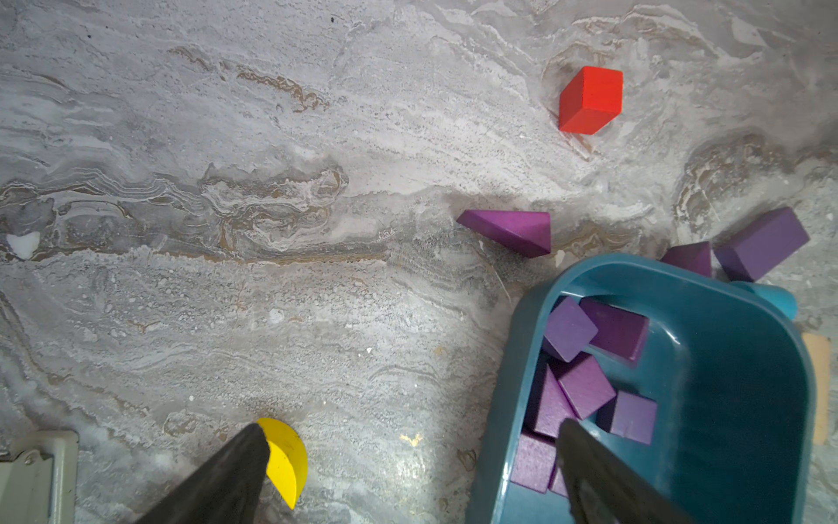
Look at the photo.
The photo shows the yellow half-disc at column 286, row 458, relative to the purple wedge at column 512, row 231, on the left.
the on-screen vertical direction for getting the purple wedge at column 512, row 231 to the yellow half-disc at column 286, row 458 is down
